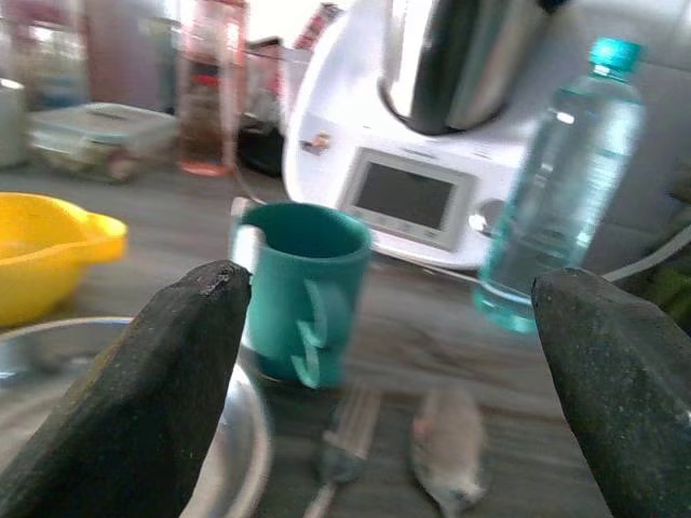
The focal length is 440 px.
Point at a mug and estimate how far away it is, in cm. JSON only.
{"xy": [308, 287], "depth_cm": 21.8}
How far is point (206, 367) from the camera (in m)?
0.07
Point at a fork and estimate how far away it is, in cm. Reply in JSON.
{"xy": [348, 436], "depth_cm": 23.5}
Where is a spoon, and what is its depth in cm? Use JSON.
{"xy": [449, 447], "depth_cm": 22.7}
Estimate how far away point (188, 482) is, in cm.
7.0
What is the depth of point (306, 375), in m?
0.23
